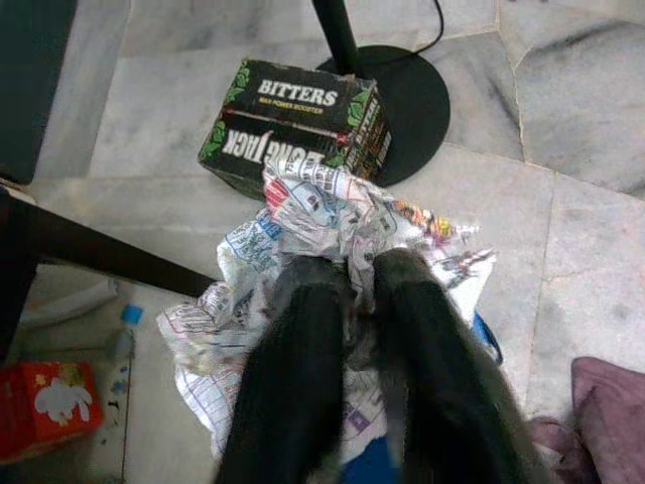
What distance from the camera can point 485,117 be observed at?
0.662 metres

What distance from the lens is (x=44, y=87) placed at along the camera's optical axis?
85.0 cm

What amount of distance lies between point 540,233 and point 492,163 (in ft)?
0.424

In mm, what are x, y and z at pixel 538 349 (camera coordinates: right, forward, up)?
(300, 565, -153)

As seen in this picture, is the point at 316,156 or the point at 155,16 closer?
the point at 316,156

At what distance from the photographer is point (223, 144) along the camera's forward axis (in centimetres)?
58.9

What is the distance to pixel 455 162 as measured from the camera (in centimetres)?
65.3

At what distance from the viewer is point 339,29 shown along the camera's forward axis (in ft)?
1.697

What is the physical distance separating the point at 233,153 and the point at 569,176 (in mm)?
503

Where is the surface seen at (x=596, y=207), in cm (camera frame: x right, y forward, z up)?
(40.2, 59.8, 4.7)

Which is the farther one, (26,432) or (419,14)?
(419,14)

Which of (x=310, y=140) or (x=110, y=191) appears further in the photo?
(x=110, y=191)

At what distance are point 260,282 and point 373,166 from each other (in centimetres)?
53.5

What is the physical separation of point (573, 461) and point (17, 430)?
0.712 metres

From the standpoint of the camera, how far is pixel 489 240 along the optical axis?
61.5cm

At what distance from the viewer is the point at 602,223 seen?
0.590 m

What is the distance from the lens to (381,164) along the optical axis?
2.110ft

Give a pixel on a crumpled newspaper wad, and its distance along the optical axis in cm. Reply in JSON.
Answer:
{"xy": [333, 227], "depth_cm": 9.0}
